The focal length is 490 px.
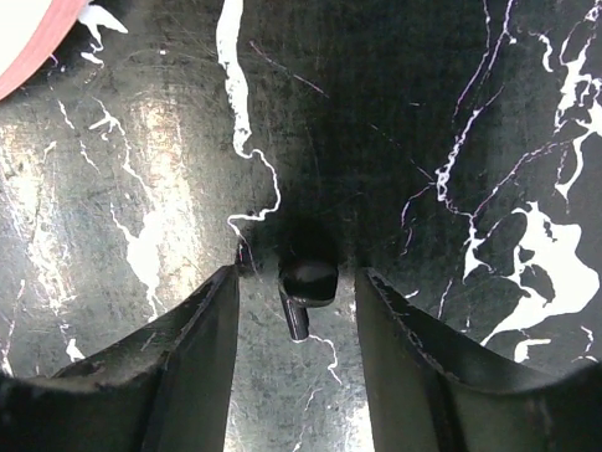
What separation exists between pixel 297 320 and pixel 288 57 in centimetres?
8.0

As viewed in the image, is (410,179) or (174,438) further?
(410,179)

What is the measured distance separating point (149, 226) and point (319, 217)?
0.176 feet

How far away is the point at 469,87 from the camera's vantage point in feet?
0.416

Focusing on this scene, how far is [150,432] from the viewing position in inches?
2.59

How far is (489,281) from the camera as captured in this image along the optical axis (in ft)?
0.487

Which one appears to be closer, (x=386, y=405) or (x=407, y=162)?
(x=386, y=405)

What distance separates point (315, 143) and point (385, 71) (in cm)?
2.7

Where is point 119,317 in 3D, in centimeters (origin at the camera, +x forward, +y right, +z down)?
(16.8, -6.3, 3.1)

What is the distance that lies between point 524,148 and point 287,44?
0.070 metres

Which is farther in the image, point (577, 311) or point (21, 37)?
point (577, 311)

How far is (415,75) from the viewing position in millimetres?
127

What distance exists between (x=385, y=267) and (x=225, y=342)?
0.054 metres

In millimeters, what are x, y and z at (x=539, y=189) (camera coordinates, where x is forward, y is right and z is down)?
(136, 67, -10)

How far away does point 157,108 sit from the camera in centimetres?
13.8

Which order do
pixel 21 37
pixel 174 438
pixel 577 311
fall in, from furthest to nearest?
pixel 577 311, pixel 21 37, pixel 174 438

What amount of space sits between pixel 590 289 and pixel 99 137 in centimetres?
15.4

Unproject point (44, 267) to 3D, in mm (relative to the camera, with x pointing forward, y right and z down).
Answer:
(163, -87, 14)

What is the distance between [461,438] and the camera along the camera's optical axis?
54 mm

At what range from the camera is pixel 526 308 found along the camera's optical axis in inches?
5.94

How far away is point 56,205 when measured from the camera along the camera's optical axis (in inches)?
6.03

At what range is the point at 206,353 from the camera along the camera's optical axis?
4.01 inches

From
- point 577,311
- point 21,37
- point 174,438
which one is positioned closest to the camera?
point 174,438
